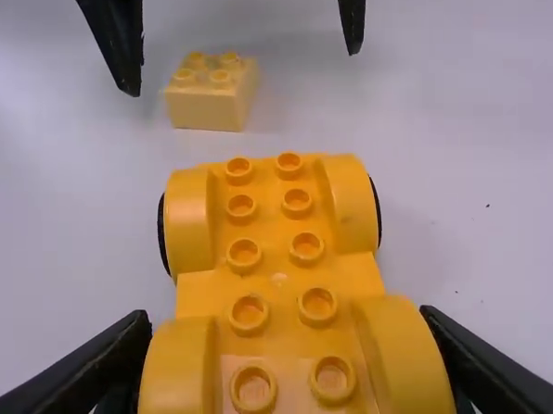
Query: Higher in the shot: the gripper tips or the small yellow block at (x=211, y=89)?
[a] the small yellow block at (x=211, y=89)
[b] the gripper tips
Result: a
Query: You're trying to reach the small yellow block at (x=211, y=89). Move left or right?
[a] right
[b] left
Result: b
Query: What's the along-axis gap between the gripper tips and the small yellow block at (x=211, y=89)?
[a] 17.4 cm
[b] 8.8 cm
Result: b
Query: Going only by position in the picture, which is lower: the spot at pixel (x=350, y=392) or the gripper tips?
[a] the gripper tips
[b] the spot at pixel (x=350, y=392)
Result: b
